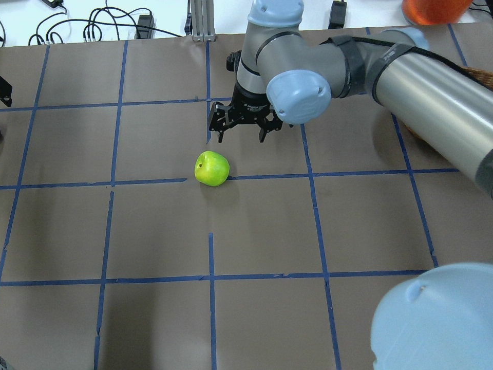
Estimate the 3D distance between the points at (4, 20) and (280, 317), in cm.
133.6
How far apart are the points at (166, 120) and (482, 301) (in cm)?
84.1
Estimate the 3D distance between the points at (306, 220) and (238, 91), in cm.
35.9
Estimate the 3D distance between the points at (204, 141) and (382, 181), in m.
0.444
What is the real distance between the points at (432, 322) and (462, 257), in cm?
72.7
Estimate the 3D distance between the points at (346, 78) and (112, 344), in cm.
65.8
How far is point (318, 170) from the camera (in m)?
0.875
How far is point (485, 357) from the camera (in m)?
0.172
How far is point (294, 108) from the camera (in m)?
0.474
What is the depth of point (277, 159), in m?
0.899
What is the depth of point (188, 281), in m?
0.783
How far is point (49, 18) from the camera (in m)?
1.255
